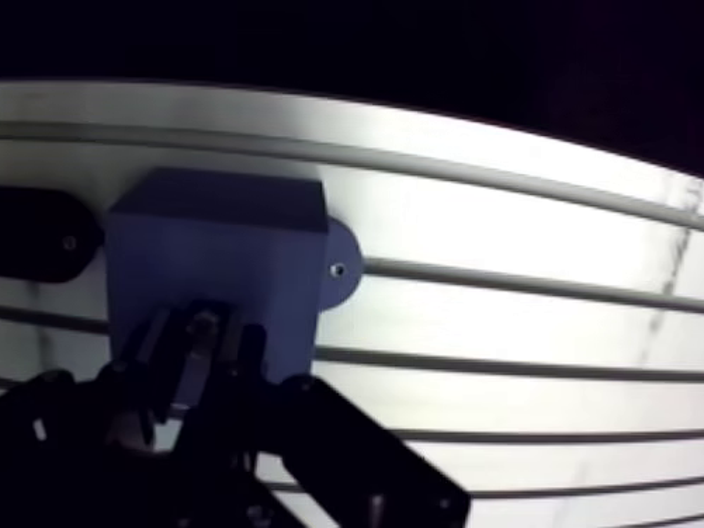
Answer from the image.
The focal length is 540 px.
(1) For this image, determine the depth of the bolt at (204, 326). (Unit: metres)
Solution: Close to 0.168 metres.
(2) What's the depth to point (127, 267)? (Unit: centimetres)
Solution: Around 16.8 centimetres.
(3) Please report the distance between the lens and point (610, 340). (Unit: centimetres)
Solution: It's roughly 28.1 centimetres from the lens.
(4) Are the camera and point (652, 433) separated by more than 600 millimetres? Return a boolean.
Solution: False
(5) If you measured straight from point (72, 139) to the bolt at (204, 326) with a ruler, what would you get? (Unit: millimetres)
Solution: roughly 124 millimetres
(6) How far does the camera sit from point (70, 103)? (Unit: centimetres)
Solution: 21.0 centimetres or so.
